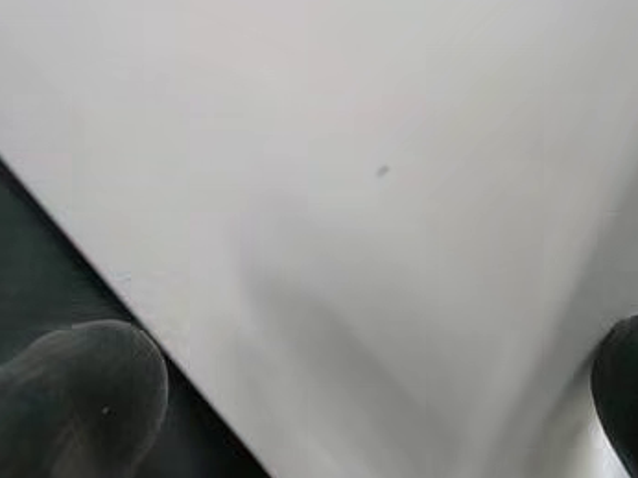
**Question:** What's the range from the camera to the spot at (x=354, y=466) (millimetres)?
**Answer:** 133 millimetres or so.

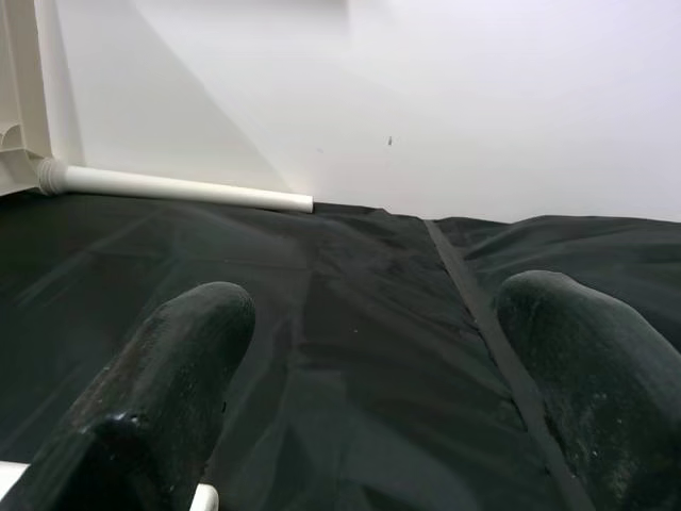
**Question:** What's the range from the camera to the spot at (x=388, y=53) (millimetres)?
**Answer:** 579 millimetres or so.

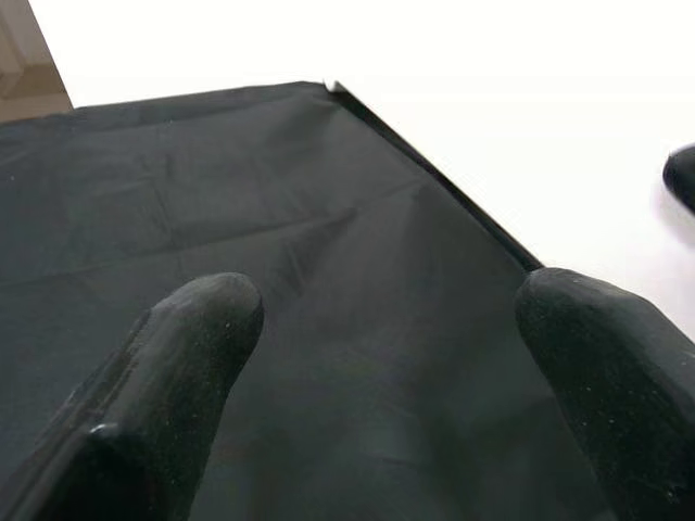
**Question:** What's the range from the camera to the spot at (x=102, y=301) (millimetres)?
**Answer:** 323 millimetres or so.

